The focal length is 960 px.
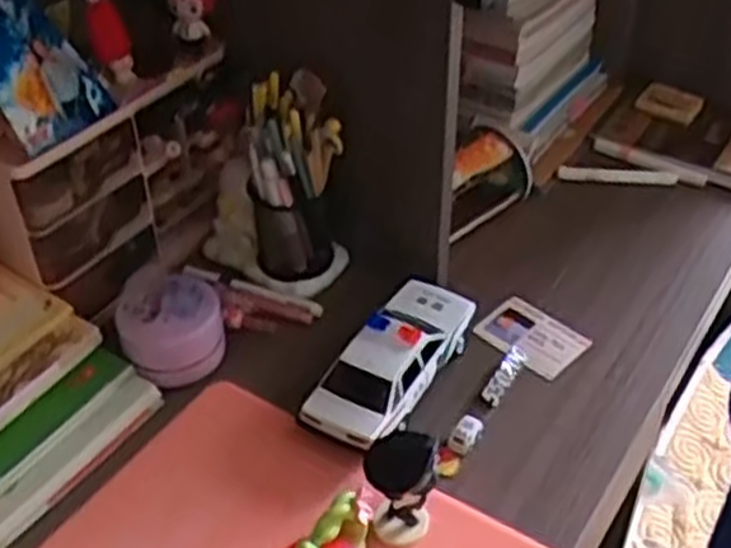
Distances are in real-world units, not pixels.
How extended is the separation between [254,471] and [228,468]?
20 mm

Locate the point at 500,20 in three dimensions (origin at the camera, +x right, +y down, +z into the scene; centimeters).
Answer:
(13.1, -24.6, 92.7)

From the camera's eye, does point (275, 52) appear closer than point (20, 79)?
No

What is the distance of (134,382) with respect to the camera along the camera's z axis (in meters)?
0.774

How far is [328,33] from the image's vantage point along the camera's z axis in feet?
2.573

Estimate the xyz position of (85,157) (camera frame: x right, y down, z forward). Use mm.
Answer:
(-224, -94, 788)

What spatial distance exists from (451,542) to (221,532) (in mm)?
162

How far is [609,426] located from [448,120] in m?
0.282

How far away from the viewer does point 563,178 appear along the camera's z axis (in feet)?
3.226

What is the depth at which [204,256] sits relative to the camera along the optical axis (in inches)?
36.43

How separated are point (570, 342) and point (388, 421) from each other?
19.2 centimetres

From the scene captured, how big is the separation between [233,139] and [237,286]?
138mm

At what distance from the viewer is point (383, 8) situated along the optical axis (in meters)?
0.731

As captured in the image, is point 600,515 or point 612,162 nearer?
point 600,515

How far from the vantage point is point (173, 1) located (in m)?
0.828

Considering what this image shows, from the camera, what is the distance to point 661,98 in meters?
1.057

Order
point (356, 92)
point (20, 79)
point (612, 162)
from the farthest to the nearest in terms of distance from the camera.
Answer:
point (612, 162) > point (356, 92) > point (20, 79)

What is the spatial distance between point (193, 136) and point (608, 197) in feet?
1.374

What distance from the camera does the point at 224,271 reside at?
90.0cm

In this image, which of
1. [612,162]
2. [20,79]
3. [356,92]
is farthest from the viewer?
[612,162]

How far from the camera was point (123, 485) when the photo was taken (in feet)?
2.410

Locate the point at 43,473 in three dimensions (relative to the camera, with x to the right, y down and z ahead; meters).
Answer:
(-0.234, 0.146, 0.723)
